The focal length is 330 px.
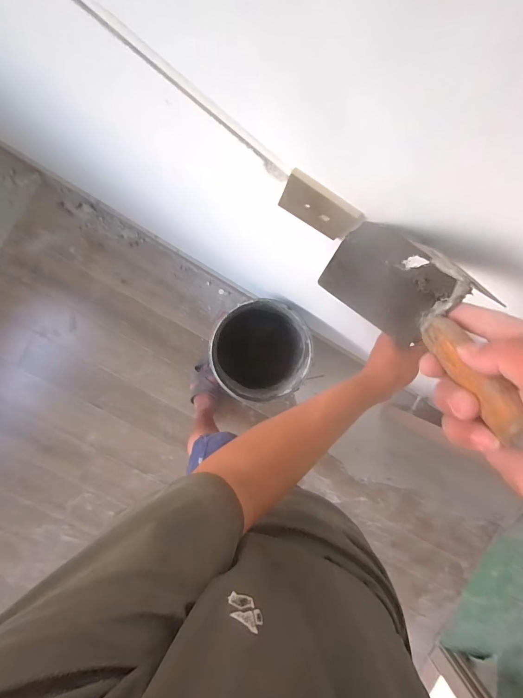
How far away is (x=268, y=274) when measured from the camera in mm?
1185

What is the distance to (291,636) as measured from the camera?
0.226 meters

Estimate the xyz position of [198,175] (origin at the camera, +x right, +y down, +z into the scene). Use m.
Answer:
(-0.199, -0.549, 1.040)

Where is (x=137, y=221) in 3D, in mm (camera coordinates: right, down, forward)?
(-419, -433, 1115)

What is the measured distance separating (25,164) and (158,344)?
73.1 cm

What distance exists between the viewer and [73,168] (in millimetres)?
1004

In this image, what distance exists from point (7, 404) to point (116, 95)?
3.560 ft

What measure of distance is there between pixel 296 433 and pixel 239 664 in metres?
0.208

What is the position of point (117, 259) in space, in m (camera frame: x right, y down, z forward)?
(-0.523, -0.325, 1.191)

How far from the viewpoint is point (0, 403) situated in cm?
119.8

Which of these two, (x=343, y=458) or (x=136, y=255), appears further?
(x=343, y=458)

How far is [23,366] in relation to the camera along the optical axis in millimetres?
1200

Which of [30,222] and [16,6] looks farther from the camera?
[30,222]

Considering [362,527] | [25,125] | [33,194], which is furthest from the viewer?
[362,527]

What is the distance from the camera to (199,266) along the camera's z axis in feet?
4.011

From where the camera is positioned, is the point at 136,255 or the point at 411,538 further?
the point at 411,538

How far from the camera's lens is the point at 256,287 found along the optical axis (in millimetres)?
1209

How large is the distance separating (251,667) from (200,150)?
1137 millimetres

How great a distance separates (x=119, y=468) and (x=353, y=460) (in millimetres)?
923

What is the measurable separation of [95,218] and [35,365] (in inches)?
22.79

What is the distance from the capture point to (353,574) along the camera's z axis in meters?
0.359

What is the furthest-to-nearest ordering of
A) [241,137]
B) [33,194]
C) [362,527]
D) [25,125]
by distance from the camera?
[362,527] → [33,194] → [25,125] → [241,137]
